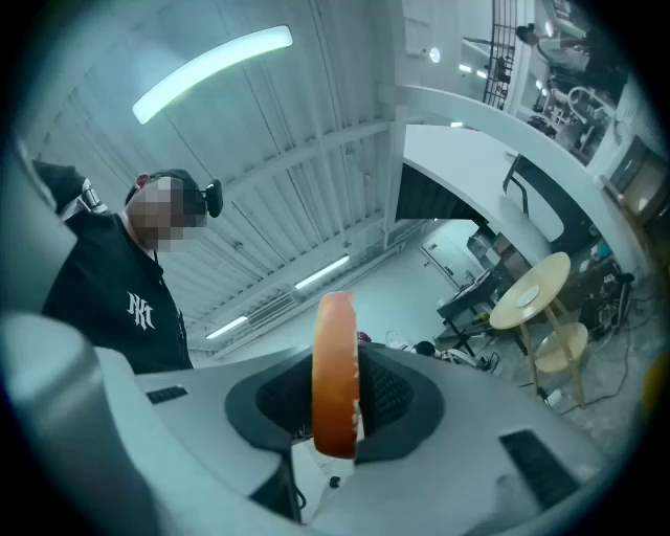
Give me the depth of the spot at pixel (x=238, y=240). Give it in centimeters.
198.1
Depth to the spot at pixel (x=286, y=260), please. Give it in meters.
2.813
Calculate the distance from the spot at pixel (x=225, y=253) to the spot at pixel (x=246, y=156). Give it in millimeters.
1371
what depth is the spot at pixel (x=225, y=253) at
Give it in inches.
79.6
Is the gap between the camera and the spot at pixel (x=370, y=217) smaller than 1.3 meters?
No
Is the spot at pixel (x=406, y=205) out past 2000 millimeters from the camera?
Yes
